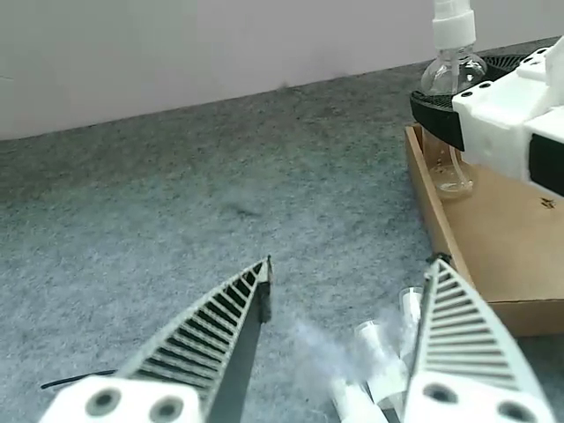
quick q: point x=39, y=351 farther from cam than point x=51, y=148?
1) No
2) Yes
1
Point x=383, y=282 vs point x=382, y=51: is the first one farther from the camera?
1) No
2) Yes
1
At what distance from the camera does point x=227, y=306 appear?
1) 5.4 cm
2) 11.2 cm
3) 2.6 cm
2
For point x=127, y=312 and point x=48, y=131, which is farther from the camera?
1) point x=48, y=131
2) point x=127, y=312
1
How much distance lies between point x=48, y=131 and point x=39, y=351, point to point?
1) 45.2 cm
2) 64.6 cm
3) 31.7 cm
3
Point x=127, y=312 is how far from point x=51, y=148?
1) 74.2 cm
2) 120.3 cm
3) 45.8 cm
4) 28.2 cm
4
